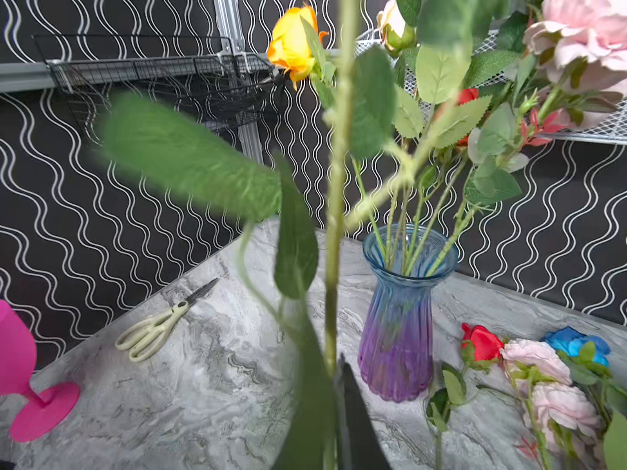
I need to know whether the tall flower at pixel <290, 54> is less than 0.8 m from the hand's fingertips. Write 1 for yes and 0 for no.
1
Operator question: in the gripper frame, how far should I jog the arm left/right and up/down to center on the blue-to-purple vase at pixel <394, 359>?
0.084 m right, then 0.201 m down
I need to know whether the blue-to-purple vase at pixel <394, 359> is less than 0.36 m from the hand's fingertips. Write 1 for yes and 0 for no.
1
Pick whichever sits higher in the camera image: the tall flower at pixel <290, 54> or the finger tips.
the tall flower at pixel <290, 54>
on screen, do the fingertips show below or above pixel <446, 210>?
below
